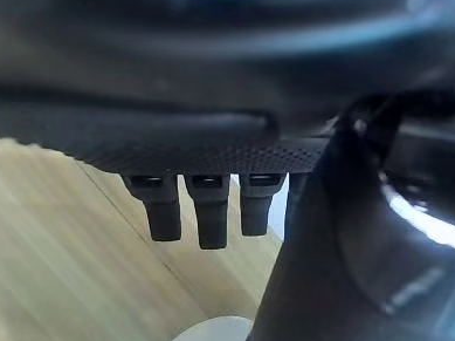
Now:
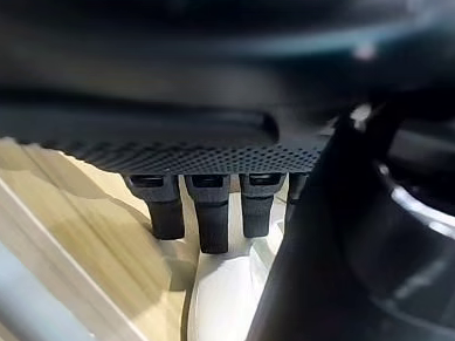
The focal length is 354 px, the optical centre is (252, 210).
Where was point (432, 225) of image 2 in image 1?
moved
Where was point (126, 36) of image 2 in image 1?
on the gripper
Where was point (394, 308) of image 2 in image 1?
on the gripper
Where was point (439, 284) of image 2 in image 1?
on the gripper
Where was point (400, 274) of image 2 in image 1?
on the gripper
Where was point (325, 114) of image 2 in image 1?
on the gripper
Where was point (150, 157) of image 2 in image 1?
on the gripper
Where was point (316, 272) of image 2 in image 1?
on the gripper
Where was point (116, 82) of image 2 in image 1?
on the gripper
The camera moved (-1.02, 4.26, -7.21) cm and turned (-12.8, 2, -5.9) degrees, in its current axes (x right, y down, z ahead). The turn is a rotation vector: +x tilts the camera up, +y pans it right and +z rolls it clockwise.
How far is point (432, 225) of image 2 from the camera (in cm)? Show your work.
Same point in image 1: it moved, so can't triangulate
Depth ≈ 5.0 cm
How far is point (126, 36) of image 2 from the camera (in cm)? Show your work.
Same point in image 1: it moves with the camera, so can't triangulate
Depth ≈ 4.7 cm
